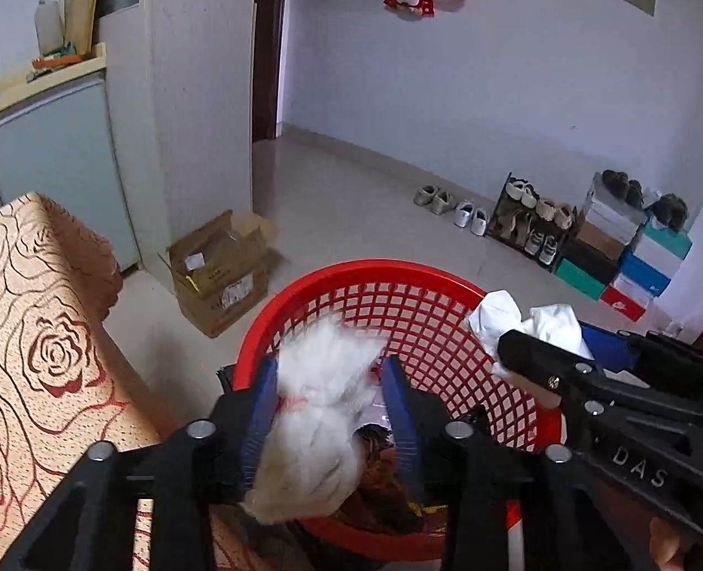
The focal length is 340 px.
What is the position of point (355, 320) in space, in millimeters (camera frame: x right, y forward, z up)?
(3, 280, -29)

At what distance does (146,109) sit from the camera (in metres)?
0.597

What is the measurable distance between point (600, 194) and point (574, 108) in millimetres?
422

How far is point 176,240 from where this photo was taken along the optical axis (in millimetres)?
867

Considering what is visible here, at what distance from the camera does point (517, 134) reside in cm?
143.6

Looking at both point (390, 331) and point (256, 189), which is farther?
point (256, 189)

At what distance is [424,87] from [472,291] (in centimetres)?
169.4

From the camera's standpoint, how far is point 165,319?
97.4 cm

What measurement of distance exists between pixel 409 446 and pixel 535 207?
161.1 cm

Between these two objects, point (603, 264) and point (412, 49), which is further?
point (412, 49)

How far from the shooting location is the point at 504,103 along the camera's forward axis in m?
1.379

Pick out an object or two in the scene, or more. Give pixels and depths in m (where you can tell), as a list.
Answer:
- open cardboard box (216, 269): 0.864 m
- grey cabinet (21, 164)
- blurred white fluffy wad (321, 412): 0.107 m
- shoe rack (532, 225): 1.431 m
- red mesh basket (371, 269)

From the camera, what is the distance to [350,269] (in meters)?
0.248

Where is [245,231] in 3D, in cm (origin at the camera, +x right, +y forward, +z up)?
(-31.2, 96.4, 15.9)

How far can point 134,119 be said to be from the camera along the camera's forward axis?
0.638 m

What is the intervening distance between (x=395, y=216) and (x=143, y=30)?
1.306m

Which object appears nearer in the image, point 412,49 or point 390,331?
point 390,331

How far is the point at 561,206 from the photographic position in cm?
141.8
